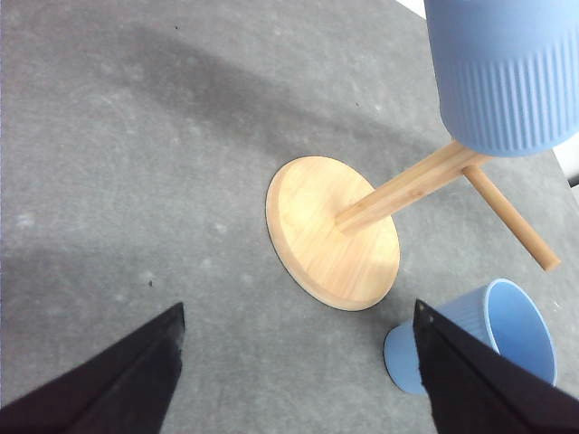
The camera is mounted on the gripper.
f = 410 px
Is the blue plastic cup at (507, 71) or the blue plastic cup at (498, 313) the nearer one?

The blue plastic cup at (507, 71).

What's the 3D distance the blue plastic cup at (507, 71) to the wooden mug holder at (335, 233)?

21.4 cm.

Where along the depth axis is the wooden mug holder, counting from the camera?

37.1 cm.

